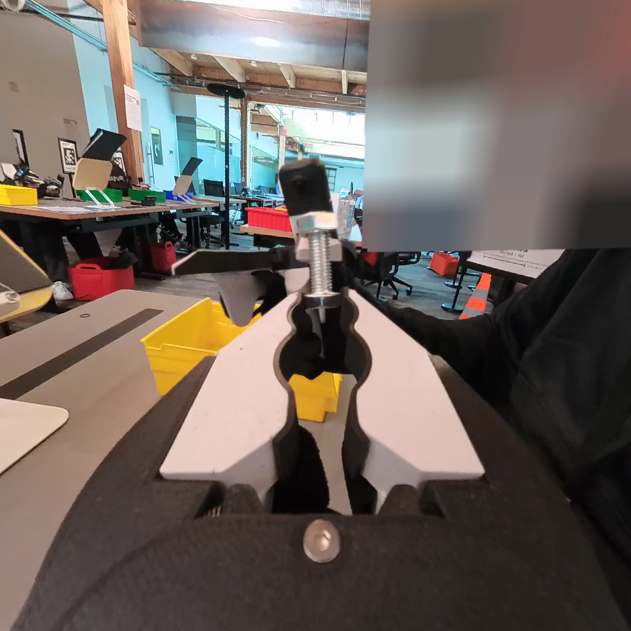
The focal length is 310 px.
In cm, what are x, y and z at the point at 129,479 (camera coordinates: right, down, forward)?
(-3.7, 3.3, 6.2)

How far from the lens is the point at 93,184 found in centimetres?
245.5

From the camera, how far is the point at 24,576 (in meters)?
0.263

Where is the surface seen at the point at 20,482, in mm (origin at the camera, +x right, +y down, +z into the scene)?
(-322, 185, 342)

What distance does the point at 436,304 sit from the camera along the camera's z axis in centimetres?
347.4

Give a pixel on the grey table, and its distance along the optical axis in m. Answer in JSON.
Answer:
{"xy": [76, 397], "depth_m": 0.479}

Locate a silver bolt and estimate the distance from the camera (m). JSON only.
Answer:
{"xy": [318, 257], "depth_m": 0.132}

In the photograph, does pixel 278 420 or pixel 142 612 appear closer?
pixel 142 612

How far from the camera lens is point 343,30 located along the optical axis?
11.748 ft

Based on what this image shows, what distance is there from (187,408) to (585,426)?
0.322 metres

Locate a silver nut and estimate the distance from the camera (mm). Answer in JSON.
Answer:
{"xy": [321, 300], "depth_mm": 135}

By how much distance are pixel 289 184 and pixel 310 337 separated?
0.561 ft

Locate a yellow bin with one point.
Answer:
(191, 341)

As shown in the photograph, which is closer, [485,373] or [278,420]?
[278,420]

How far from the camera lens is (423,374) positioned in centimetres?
8.5

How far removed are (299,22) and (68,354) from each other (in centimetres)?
454.9

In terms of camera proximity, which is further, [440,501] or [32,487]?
[32,487]

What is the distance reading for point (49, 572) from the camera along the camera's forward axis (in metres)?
0.049

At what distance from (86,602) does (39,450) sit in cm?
47.3

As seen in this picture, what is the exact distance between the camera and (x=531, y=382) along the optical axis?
32.5 cm

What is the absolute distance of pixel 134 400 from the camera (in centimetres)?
48.1
